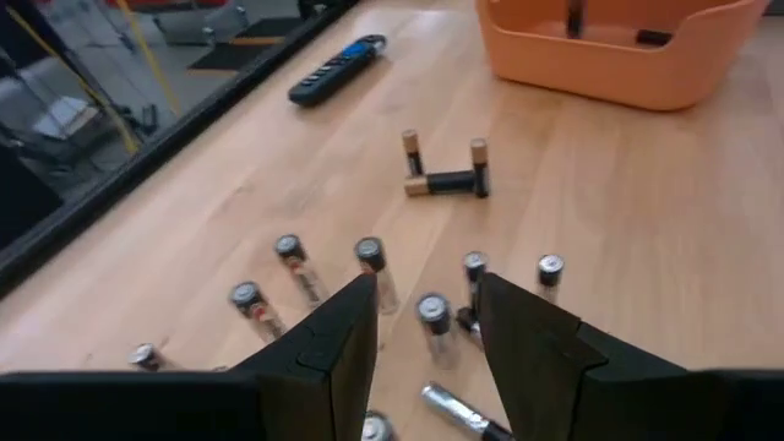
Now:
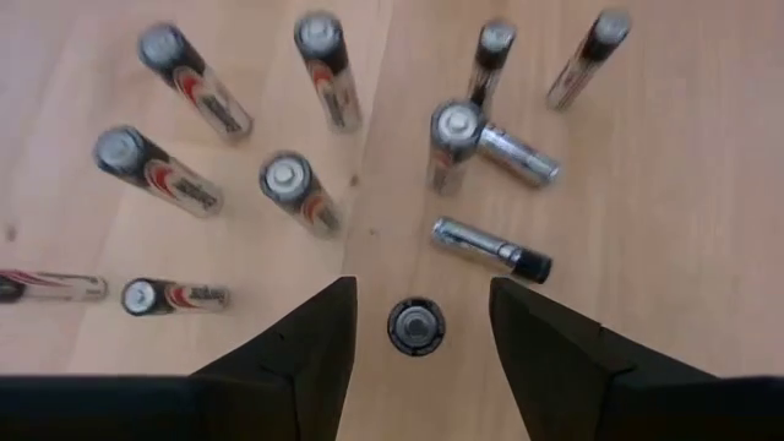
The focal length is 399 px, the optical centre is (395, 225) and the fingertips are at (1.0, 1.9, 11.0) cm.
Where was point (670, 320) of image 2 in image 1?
out of view
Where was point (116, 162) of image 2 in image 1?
[239, 298]
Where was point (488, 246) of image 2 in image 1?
[461, 413]
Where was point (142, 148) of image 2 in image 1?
[254, 294]
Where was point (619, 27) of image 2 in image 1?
[555, 264]
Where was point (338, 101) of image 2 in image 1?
[378, 289]
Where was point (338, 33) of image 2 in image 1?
[379, 248]
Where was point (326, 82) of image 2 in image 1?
[370, 276]
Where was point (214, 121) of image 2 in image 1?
[304, 292]
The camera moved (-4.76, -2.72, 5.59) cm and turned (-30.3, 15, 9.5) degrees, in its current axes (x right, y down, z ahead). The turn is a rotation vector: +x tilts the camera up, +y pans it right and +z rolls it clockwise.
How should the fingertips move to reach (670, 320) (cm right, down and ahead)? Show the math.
Match in image 1: out of view, so can't triangulate
Depth ≈ 14.2 cm
Right of the camera ≈ 10.0 cm
Down from the camera ≈ 3.4 cm
Offset = (right, down, depth) - fingertips = (10.0, 3.4, 14.2) - (1.0, 1.9, 11.0) = (9.0, 1.5, 3.2) cm
Between the fingers? no
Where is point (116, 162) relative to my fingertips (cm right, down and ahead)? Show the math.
Match in image 1: (239, 298)
Lens distortion: small
With the camera's turn undone = (239, 298) rotated by (30.3, -15, -9.5) degrees = (91, 115)
Parallax in y = 115 - 162 = -47 px
Pixels from centre = 115 - 225 = -110 px
Depth = (focal length · move down - pixels from centre · move ahead) / parallax = (399 · (-2.72) - (-110) · 5.59) / (-47) = (-1085.28 - (-614.9)) / (-47) = -470.38 / (-47) = 10.0 cm
Right of the camera = (x - centre x) · depth / focal length = (116 - 395) · 10.0 / 399 = -7.0 cm
Down from the camera = (y - centre y) · depth / focal length = (162 - 225) · 10.0 / 399 = -1.6 cm
Offset = (right, down, depth) - fingertips = (-7.0, -1.6, 10.0) - (1.0, 1.9, 11.0) = (-8.0, -3.5, -1.0) cm
Between the fingers? no
